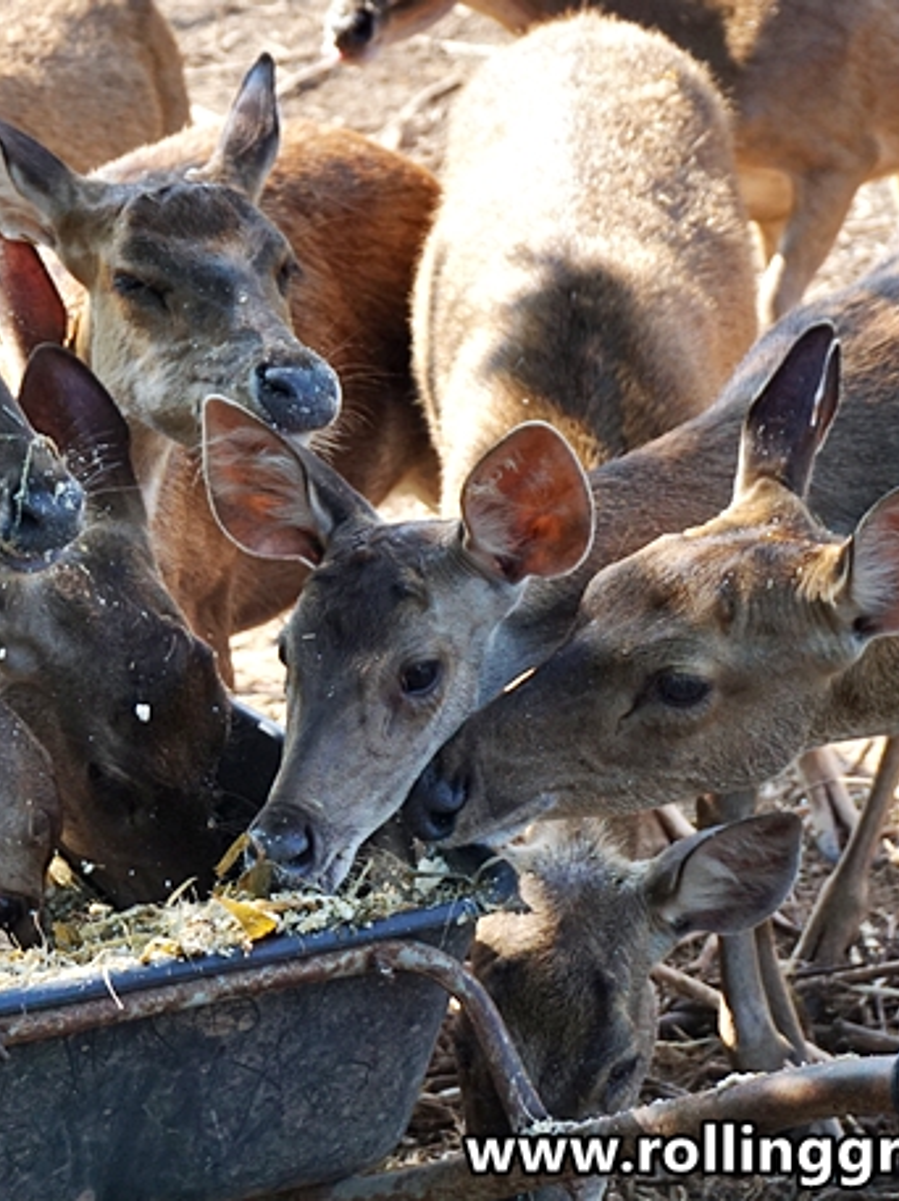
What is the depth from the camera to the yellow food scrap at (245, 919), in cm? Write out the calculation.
Edge pixels: (218, 897), (254, 942)
Physical span across the line of sight ≈ 8.1 cm
Span in the image = √((254 − 218)² + (942 − 897)²) = 58 px
Focal length ≈ 2610 px
Distance from the camera = focal length × physical span ÷ span in the image = 2610 × 8.1 ÷ 58 = 364.5 cm
